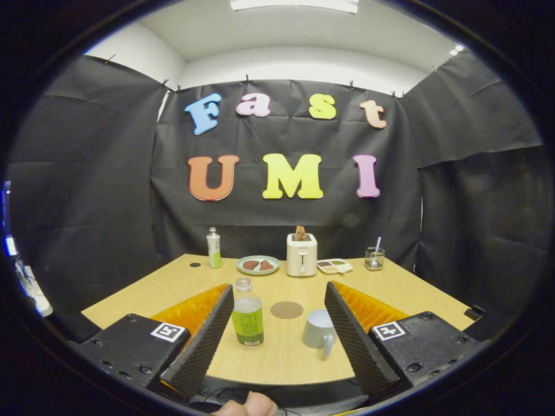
Can you see a wooden table? Reply YES or NO.
Answer: YES
